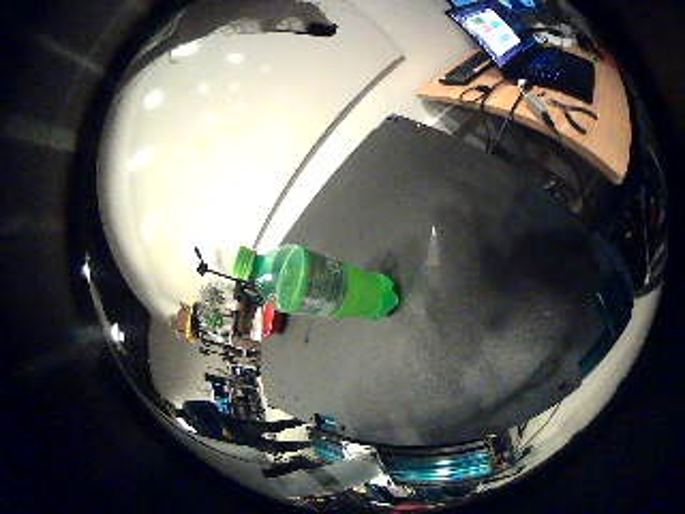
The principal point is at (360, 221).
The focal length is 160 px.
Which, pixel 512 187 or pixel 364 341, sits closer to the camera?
pixel 512 187

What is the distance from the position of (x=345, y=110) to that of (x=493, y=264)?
799 mm

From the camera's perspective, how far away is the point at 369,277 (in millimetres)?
209

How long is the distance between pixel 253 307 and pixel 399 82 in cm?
199.8

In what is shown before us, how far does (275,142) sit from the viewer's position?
2.195ft

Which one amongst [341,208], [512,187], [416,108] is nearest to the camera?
[512,187]

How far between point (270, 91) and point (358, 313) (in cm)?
84.9

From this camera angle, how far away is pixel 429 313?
198 millimetres

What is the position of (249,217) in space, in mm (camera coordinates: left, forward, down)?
(719, 860, 1)

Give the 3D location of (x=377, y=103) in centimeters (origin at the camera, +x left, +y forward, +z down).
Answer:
(-5.3, 65.2, -52.3)

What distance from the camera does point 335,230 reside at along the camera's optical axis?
0.510 metres

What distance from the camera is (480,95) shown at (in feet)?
1.000

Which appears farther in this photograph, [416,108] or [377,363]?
[416,108]

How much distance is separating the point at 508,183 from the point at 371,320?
0.320m

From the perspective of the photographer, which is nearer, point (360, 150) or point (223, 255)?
point (360, 150)

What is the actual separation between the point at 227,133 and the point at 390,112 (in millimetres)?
792

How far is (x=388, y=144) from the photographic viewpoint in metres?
0.528

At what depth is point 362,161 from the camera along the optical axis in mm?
616

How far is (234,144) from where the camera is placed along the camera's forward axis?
60.3 cm

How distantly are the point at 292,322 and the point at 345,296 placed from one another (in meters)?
0.457

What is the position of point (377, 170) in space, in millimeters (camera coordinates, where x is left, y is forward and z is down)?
(-36, 491, -146)

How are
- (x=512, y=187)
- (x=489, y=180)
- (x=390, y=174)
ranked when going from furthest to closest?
(x=390, y=174) → (x=489, y=180) → (x=512, y=187)

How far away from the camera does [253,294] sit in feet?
4.028
